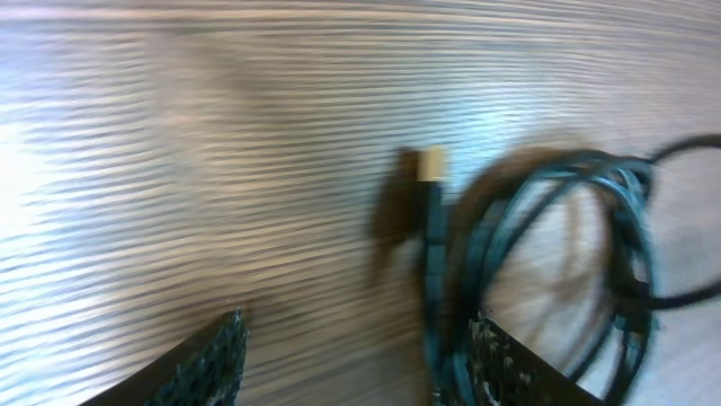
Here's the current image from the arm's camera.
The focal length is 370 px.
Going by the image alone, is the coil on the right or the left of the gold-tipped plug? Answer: Right
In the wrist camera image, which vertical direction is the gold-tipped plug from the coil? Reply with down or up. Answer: Up
